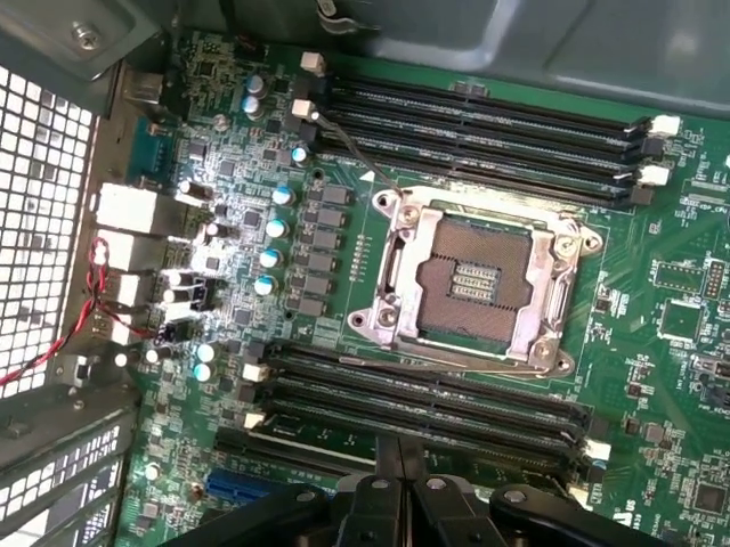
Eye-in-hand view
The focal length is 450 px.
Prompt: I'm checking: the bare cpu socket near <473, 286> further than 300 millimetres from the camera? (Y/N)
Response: N

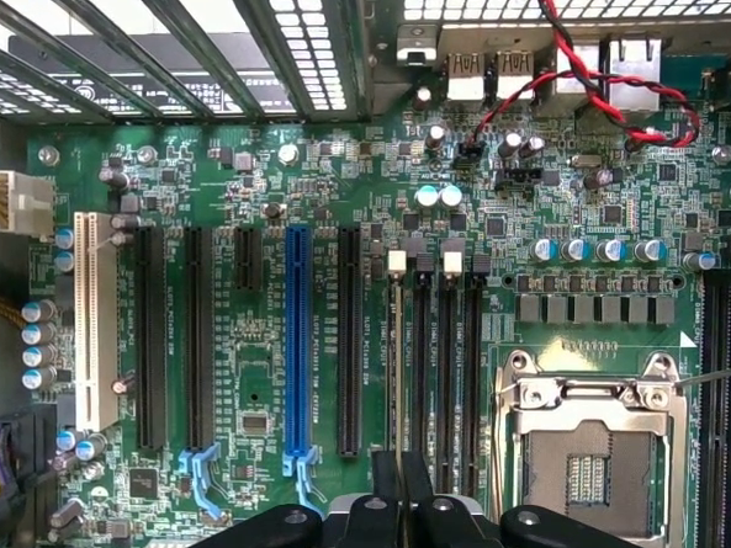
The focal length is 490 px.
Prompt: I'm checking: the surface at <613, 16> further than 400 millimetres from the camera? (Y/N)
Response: N

